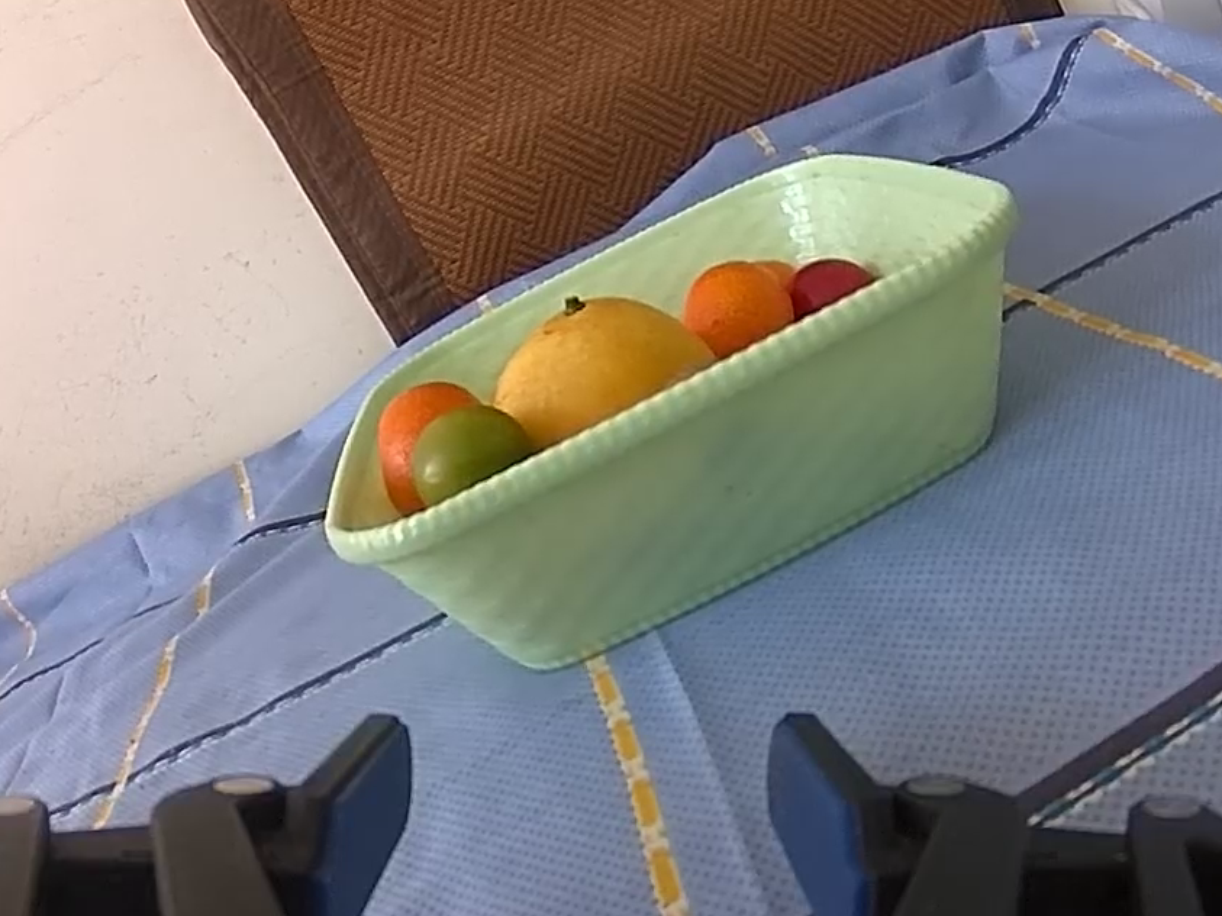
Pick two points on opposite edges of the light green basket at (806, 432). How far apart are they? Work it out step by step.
Real size ~ 14.5 cm
Opposite edges: (387, 570), (1008, 237)
Size in pixels = sqrt((1008 - 387)**2 + (570 - 237)**2) = 705 px
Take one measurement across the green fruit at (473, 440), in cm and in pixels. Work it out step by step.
Real size ~ 2.6 cm
Opposite edges: (410, 473), (513, 420)
Size in pixels = sqrt((513 - 410)**2 + (473 - 420)**2) = 116 px
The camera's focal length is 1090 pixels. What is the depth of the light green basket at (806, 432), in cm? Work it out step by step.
Depth = focal length * real size / size in pixels = 1090 * 14.5 / 705 = 22.4 cm
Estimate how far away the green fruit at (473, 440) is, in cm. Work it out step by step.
Depth = focal length * real size / size in pixels = 1090 * 2.6 / 116 = 24.4 cm
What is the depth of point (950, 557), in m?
0.211
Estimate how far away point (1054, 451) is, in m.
0.222
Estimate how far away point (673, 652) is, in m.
0.228
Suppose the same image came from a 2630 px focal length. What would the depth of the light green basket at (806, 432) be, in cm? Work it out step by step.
Depth = focal length * real size / size in pixels = 2630 * 14.5 / 705 = 54.1 cm
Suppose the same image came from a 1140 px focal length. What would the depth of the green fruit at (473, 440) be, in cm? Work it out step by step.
Depth = focal length * real size / size in pixels = 1140 * 2.6 / 116 = 25.6 cm
